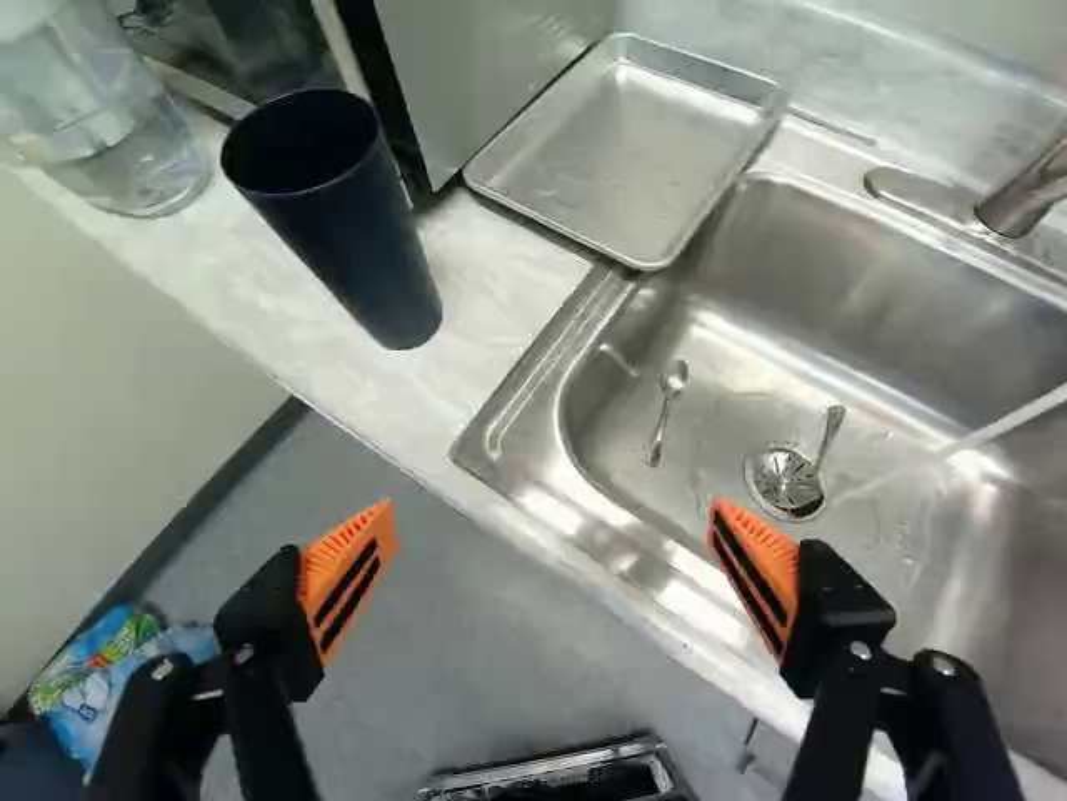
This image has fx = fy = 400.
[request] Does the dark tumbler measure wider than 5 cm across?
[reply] Yes.
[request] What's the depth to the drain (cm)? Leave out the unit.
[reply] 52.3
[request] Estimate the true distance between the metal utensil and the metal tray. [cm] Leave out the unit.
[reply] 44.8
